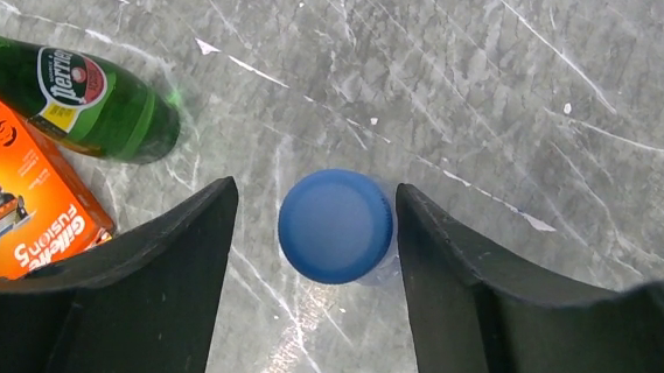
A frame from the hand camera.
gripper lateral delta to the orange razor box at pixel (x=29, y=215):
24 cm left
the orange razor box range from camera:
37 cm
